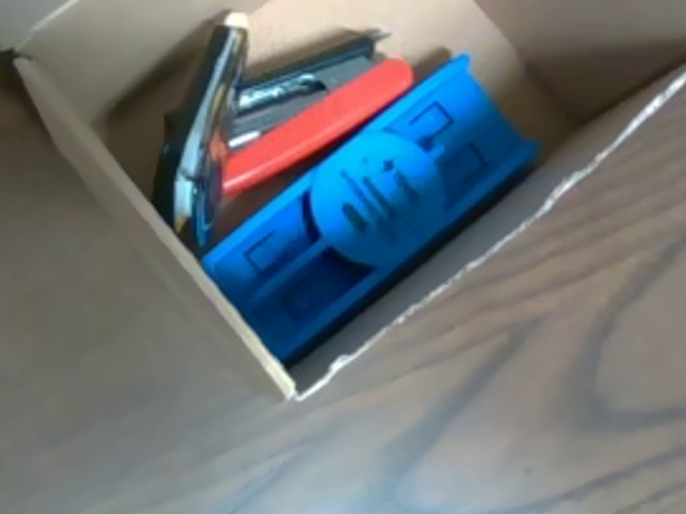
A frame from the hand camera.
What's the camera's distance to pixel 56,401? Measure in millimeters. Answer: 320 mm.
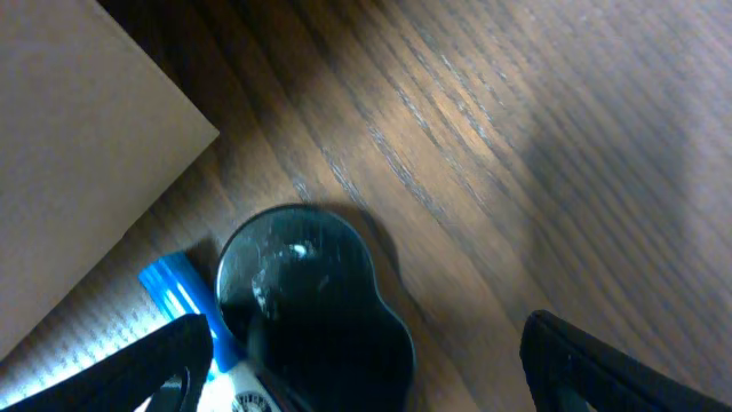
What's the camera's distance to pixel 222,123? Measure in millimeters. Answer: 125 mm.
